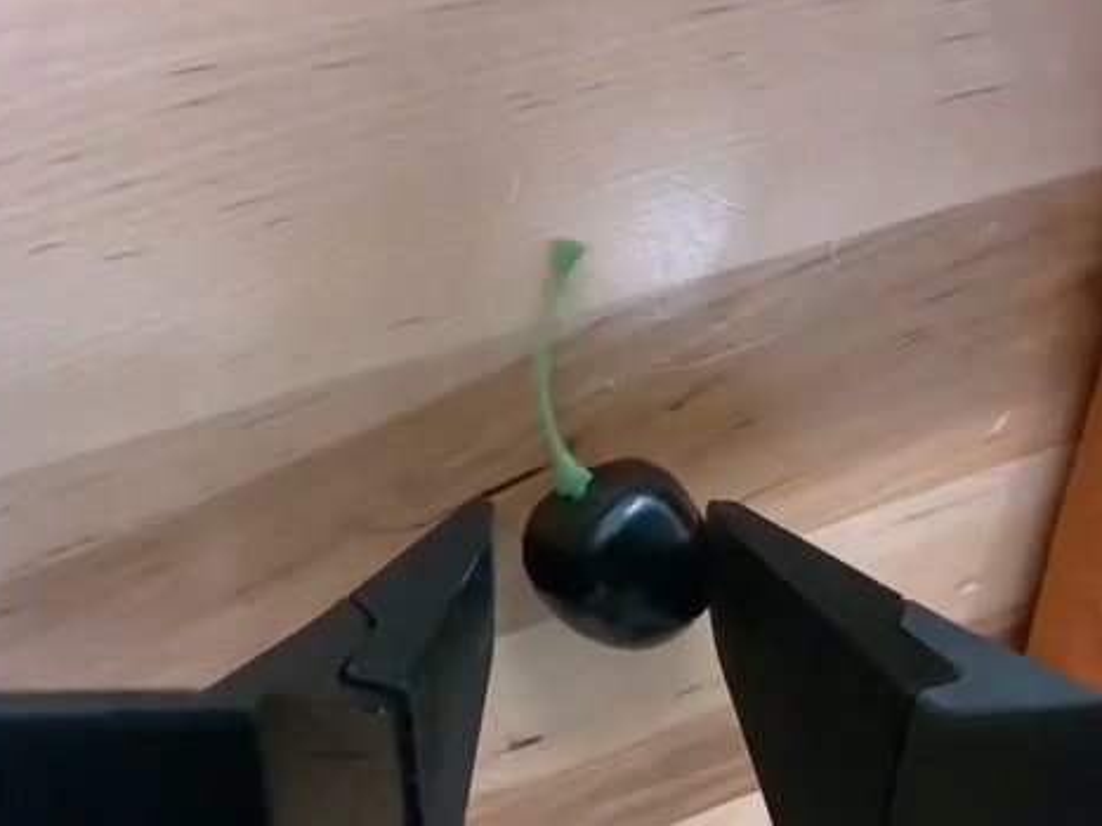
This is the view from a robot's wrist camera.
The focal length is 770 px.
Does the dark cherry fit in 50 millimeters of space side to side? Return a boolean. Answer: True
Give me the depth of the dark cherry. In millimeters, please. A rough figure will do. Answer: 102
